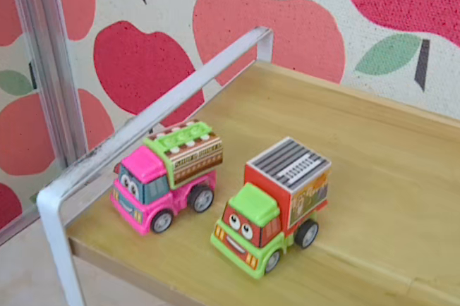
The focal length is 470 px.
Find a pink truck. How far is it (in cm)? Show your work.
Location: (167, 173)
Endpoints: (115, 204), (222, 150)
Size in the image = √((222 - 115)² + (204 - 150)²) = 120 px
Actual size ≈ 5.4 cm
Distance = focal length · actual size / size in the image = 470 · 5.4 / 120 = 21.1 cm
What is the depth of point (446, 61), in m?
0.437
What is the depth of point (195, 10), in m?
0.541
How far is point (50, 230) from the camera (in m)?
0.204
